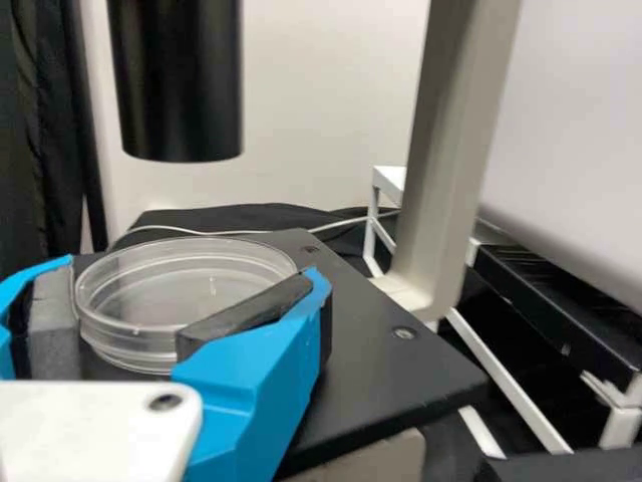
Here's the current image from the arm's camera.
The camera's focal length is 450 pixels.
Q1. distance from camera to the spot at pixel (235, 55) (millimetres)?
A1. Approximately 162 mm.

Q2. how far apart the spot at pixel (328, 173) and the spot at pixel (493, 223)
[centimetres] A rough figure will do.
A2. The distance is about 62 cm.

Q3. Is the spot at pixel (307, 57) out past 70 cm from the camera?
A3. Yes.

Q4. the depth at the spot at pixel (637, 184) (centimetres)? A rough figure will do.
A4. 25 cm, roughly.

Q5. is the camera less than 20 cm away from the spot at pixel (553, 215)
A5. No.

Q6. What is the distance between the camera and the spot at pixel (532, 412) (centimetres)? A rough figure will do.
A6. Estimated at 31 cm.

